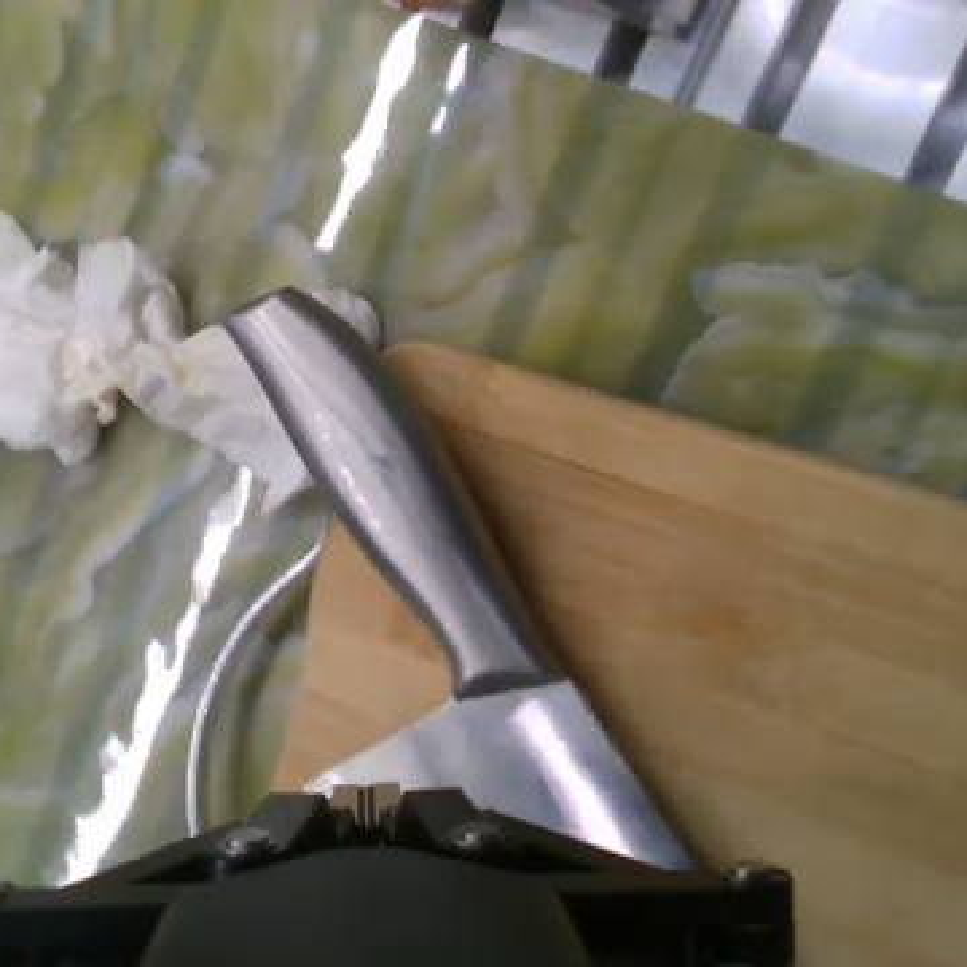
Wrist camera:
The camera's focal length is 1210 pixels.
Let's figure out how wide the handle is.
About 2.8 cm across.
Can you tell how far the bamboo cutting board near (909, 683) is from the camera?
Close to 25.8 cm.
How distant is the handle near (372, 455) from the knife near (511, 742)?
7.3 cm or so.
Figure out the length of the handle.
10.9 cm or so.
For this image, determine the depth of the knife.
27.3 cm from the camera.
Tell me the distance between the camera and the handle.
Estimated at 28.2 cm.
